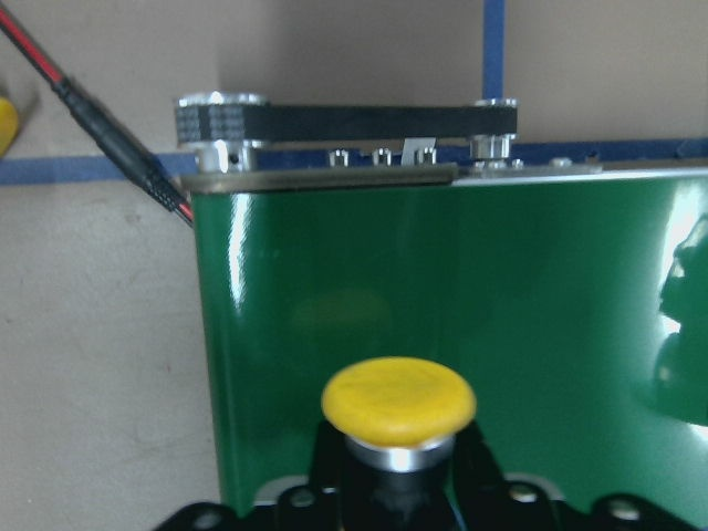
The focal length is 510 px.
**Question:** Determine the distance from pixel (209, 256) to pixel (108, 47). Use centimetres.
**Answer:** 10.3 centimetres or so.

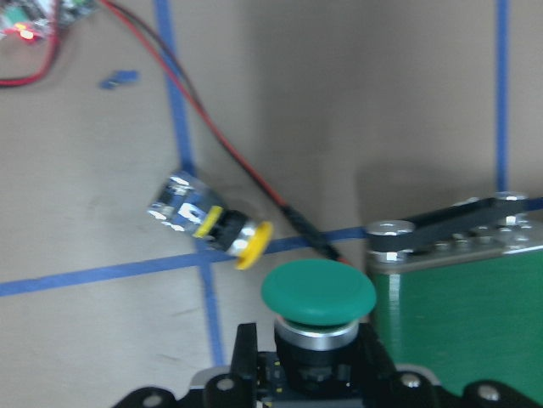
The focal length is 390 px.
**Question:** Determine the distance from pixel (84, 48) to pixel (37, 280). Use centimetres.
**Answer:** 16.4 centimetres or so.

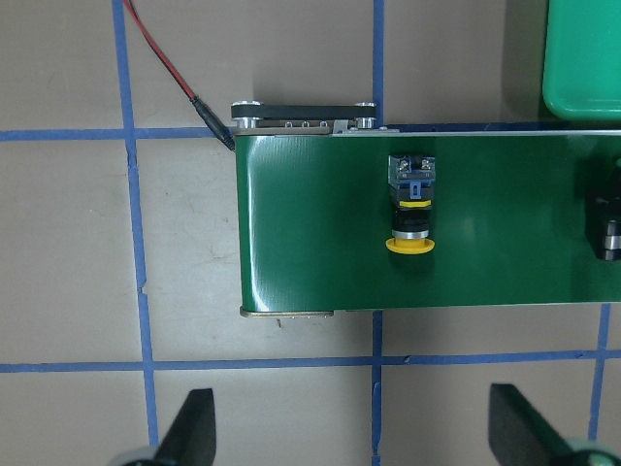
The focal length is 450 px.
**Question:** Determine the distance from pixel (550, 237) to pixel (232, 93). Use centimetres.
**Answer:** 31.1 centimetres or so.

